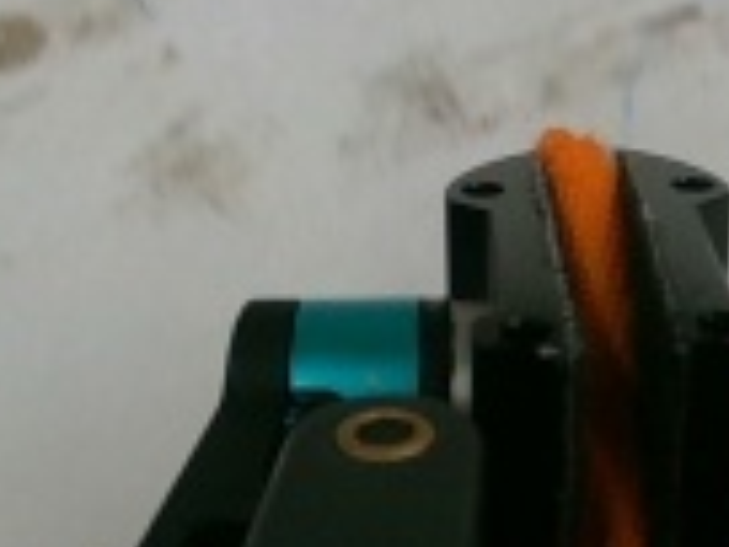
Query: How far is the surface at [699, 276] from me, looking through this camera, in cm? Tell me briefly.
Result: Its depth is about 9.2 cm.
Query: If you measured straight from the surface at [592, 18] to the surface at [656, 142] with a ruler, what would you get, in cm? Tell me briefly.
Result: Close to 2.6 cm.
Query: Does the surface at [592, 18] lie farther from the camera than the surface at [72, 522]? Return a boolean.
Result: true
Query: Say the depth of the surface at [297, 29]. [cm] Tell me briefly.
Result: 18.7 cm, roughly.
